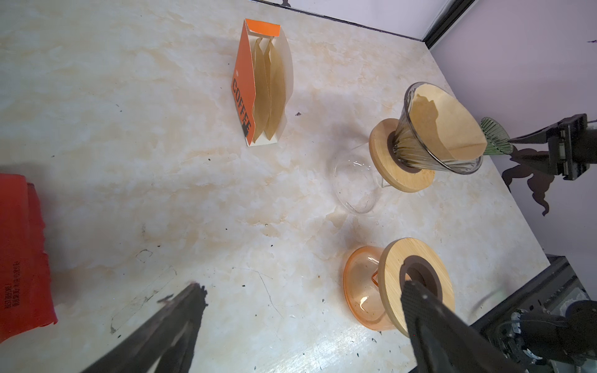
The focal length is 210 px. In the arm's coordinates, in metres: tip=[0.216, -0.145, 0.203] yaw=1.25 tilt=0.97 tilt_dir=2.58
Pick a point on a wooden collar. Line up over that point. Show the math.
Wooden collar: at (381, 154)
Where the gripper would land: (247, 294)
Offset right in the picture ≈ 0.131 m
Offset up in the picture ≈ 0.142 m
Picture right, in the arm's axes = (cos(yaw), sin(yaw)) = (cos(1.25), sin(1.25)) = (0.315, 0.949)
Picture up, in the arm's axes = (-sin(yaw), cos(yaw)) = (-0.949, 0.315)
Move = offset right · picture right + offset up · picture up = 0.131 · (0.315, 0.949) + 0.142 · (-0.949, 0.315) = (-0.093, 0.169) m
New position = tip + move = (0.216, -0.145) + (-0.093, 0.169) = (0.123, 0.024) m
Length of the move = √((-0.093)² + 0.169²) = 0.193 m
Lined up before the move (within 0.02 m)? 0.193 ≥ 0.02, so no
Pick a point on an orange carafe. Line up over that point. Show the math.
Orange carafe: at (361, 283)
Where the gripper would land: (247, 294)
Offset right in the picture ≈ 0.166 m
Offset up in the picture ≈ 0.011 m
Picture right, in the arm's axes = (cos(yaw), sin(yaw)) = (cos(1.25), sin(1.25)) = (0.315, 0.949)
Picture up, in the arm's axes = (-sin(yaw), cos(yaw)) = (-0.949, 0.315)
Move = offset right · picture right + offset up · picture up = 0.166 · (0.315, 0.949) + 0.011 · (-0.949, 0.315) = (0.042, 0.161) m
New position = tip + move = (0.216, -0.145) + (0.042, 0.161) = (0.258, 0.016) m
Length of the move = √(0.042² + 0.161²) = 0.166 m
Lined up before the move (within 0.02 m)? 0.166 ≥ 0.02, so no
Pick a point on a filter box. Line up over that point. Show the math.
Filter box: at (240, 87)
Where the gripper would land: (247, 294)
Offset right in the picture ≈ -0.046 m
Offset up in the picture ≈ 0.264 m
Picture right, in the arm's axes = (cos(yaw), sin(yaw)) = (cos(1.25), sin(1.25)) = (0.315, 0.949)
Picture up, in the arm's axes = (-sin(yaw), cos(yaw)) = (-0.949, 0.315)
Move = offset right · picture right + offset up · picture up = -0.046 · (0.315, 0.949) + 0.264 · (-0.949, 0.315) = (-0.265, 0.040) m
New position = tip + move = (0.216, -0.145) + (-0.265, 0.040) = (-0.049, -0.105) m
Length of the move = √((-0.265)² + 0.040²) = 0.268 m
Lined up before the move (within 0.02 m)? 0.268 ≥ 0.02, so no
